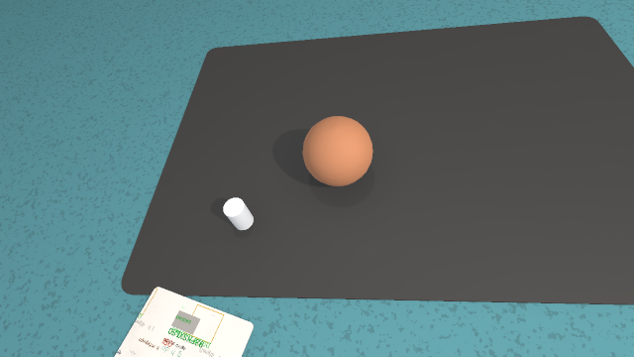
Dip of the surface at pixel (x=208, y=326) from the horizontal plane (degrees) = 0
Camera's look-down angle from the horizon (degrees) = 56
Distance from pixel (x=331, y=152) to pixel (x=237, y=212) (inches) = 3.3
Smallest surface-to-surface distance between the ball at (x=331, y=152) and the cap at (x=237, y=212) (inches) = 2.2
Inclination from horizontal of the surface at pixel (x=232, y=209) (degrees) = 1
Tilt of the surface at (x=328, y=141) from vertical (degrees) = 66
